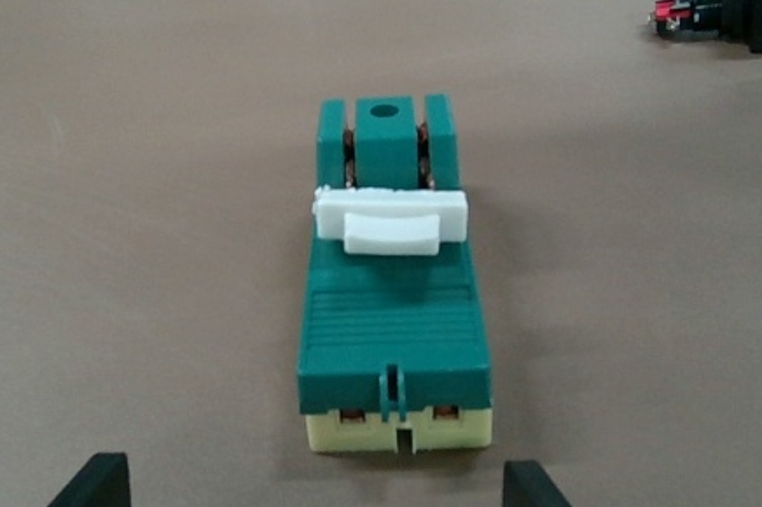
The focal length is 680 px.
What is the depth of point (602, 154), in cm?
27.1
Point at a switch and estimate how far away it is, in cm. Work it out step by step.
Pixel: (394, 287)
Opposite edges: (307, 276), (475, 272)
Apparent size = √((475 - 307)² + (276 - 272)²) = 168 px
Real size ≈ 4.2 cm
Distance from the camera = focal length × real size / apparent size = 680 × 4.2 / 168 = 17.0 cm
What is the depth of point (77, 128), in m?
0.322
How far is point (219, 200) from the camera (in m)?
0.263
